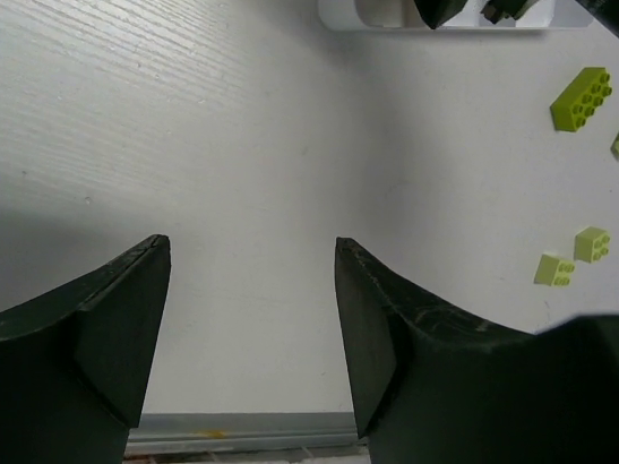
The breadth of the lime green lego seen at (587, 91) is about 3.4 cm.
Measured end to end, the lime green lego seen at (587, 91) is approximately 7.1 cm.
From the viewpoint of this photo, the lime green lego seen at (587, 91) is 42.9 cm away.
